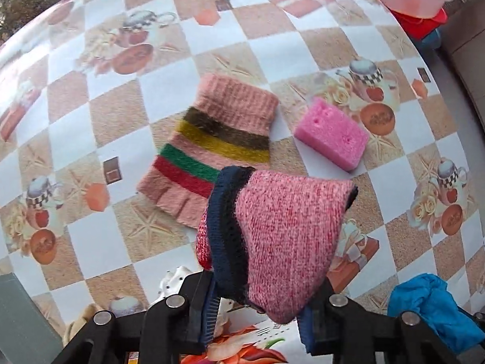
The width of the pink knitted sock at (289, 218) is 3.1 centimetres.
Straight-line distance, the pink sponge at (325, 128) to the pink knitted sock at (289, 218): 17.4 centimetres.
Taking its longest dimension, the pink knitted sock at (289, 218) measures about 4.7 centimetres.
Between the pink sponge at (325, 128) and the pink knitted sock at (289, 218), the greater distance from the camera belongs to the pink sponge.
